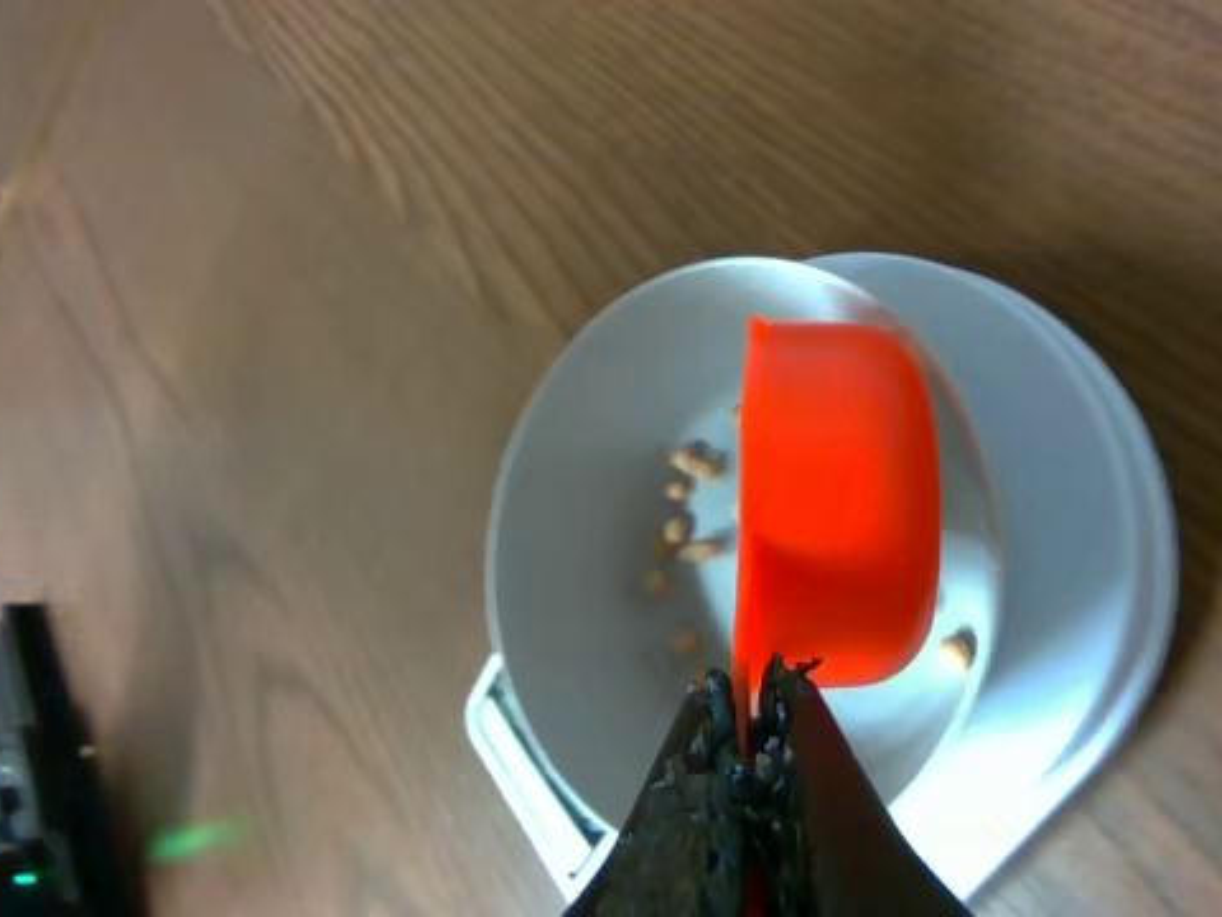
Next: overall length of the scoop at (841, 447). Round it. 6 cm
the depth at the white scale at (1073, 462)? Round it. 17 cm
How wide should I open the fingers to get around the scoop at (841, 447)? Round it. 3 cm
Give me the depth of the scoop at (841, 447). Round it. 12 cm
